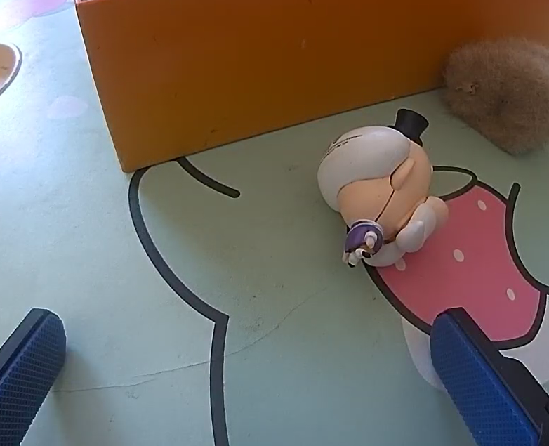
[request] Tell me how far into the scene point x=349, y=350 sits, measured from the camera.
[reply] 115 mm
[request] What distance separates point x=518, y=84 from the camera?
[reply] 139 mm
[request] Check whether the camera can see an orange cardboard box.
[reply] yes
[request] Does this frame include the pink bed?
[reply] no
